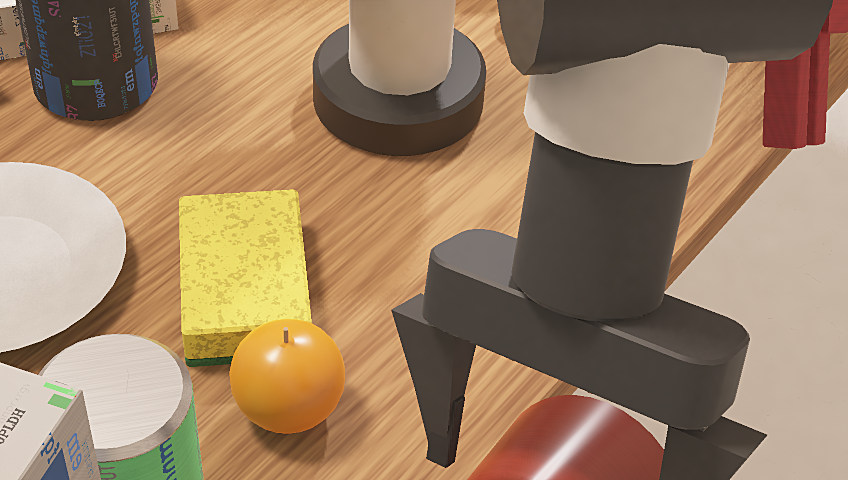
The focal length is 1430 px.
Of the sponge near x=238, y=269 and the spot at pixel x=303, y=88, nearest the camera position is the sponge near x=238, y=269.
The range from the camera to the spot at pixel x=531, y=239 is 51.7 cm.
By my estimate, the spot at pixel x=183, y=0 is 104.2 cm from the camera.
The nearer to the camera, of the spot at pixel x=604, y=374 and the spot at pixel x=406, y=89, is the spot at pixel x=604, y=374.
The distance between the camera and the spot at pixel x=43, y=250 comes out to 85.7 cm.
